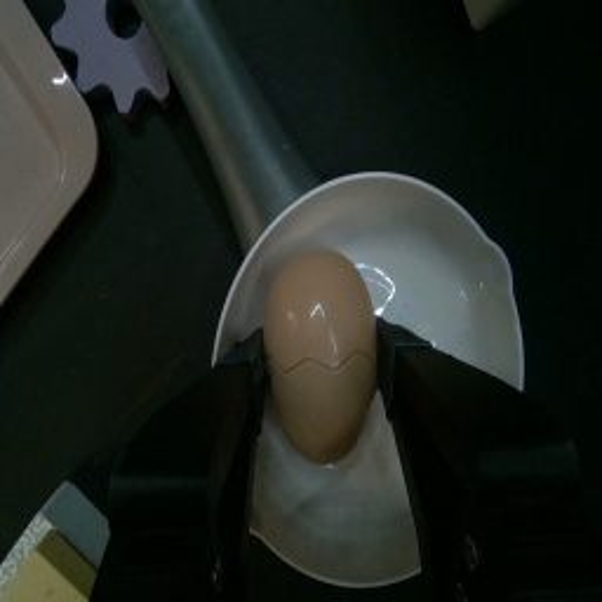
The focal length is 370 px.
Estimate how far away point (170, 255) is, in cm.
15.5
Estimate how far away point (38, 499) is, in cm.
15.3
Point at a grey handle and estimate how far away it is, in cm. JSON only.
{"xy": [259, 172], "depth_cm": 13.0}
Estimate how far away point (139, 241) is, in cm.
15.4
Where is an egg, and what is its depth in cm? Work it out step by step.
Pixel: (318, 316)
Edges: (266, 356), (375, 356)
Size in the image = 375 - 266 = 109 px
Real size ~ 3.7 cm
Depth = focal length * real size / size in the image = 370 * 3.7 / 109 = 12.6 cm
